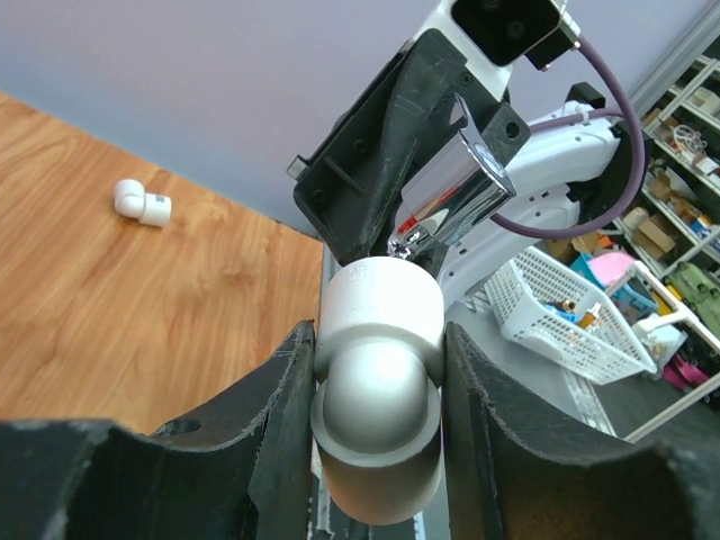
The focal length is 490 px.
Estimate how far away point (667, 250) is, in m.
4.266
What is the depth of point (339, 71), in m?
0.674
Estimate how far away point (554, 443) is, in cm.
6.6
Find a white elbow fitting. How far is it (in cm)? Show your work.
Pixel: (146, 207)
Endpoints: (114, 191), (169, 213)
Size in pixels = √((169 - 114)² + (213 - 191)²) = 59 px
Physical size ≈ 6.6 cm
Distance = focal length · physical size / size in pixels = 490 · 6.6 / 59 = 54.8 cm
